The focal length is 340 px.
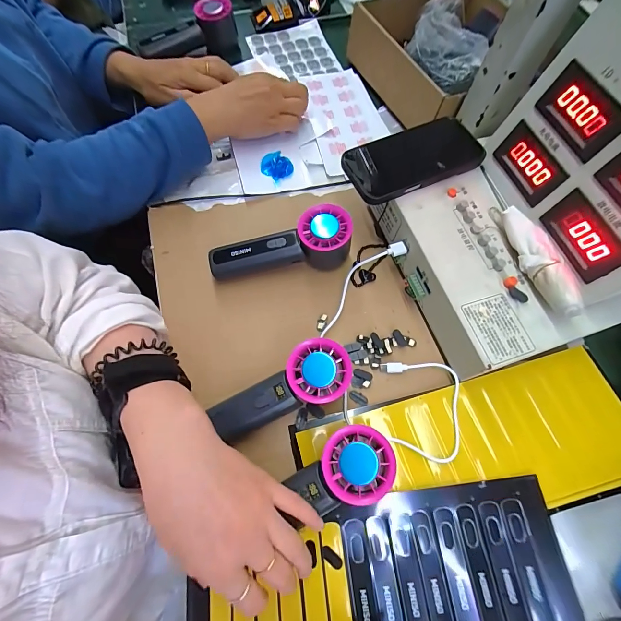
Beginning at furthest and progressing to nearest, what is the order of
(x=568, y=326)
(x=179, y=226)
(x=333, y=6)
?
1. (x=333, y=6)
2. (x=179, y=226)
3. (x=568, y=326)

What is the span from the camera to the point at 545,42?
33.2 cm

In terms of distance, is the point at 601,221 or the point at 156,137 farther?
the point at 156,137

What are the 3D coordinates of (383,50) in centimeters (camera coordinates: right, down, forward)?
(11.7, -41.8, 54.0)

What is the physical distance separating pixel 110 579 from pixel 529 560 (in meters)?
0.32

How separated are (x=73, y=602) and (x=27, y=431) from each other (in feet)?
0.34

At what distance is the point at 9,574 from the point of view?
0.566 ft

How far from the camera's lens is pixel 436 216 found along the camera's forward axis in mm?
352

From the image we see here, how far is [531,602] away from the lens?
0.27 m

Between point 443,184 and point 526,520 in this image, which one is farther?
point 443,184

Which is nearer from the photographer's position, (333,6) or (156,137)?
(156,137)

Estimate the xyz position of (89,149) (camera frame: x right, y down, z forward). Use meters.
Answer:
(-0.238, -0.174, 0.362)

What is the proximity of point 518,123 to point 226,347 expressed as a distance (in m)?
0.41

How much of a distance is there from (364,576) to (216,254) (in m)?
0.33

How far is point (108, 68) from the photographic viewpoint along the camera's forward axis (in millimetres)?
480

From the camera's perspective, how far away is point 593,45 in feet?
0.96

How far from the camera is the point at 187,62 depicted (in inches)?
18.01

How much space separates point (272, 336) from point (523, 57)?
40.7cm

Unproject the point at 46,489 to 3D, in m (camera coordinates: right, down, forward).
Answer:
(-0.153, 0.104, 0.195)

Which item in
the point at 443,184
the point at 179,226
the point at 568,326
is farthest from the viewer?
the point at 179,226

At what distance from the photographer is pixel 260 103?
424mm

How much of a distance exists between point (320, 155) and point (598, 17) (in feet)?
0.95

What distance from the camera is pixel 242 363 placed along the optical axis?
0.45m
